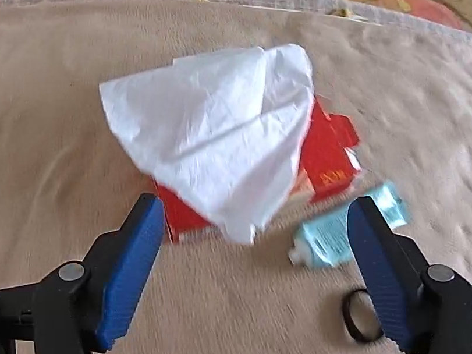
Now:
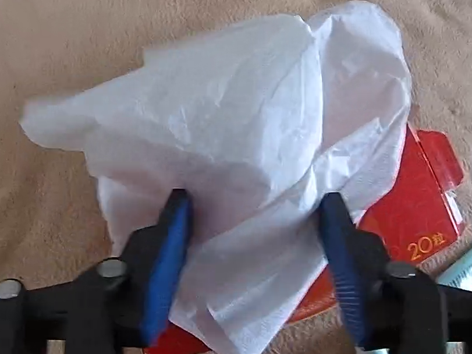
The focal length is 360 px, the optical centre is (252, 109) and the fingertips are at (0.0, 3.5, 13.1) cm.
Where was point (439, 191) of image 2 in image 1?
[339, 147]
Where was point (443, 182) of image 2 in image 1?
[342, 142]
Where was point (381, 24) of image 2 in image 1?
[302, 57]
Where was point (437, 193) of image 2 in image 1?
[338, 148]
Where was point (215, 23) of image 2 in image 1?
[204, 51]
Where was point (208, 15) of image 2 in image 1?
[199, 45]
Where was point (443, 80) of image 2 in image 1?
[353, 90]
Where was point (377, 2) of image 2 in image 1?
[308, 41]
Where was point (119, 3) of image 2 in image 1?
[140, 34]
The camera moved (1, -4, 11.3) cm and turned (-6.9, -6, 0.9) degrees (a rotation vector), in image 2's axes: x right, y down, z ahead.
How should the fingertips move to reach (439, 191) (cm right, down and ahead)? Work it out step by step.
Same point in image 1: (339, 147)
Lens distortion: too large to triangulate
Estimated depth ≈ 13.6 cm
Right of the camera ≈ 8.0 cm
Down from the camera ≈ 3.5 cm
Offset = (right, down, depth) − fingertips = (8.0, 3.5, 13.6) − (0.0, 3.5, 13.1) = (8.0, 0.0, 0.5) cm
Between the fingers? no
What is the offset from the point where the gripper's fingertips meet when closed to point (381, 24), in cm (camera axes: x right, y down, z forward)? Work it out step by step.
Same point in image 1: (302, 57)
Lens distortion: too large to triangulate
Estimated depth ≈ 13.6 cm
Right of the camera ≈ 5.2 cm
Down from the camera ≈ -3.4 cm
Offset = (right, down, depth) − fingertips = (5.2, -3.4, 13.6) − (0.0, 3.5, 13.1) = (5.2, -6.9, 0.5) cm
Between the fingers? no
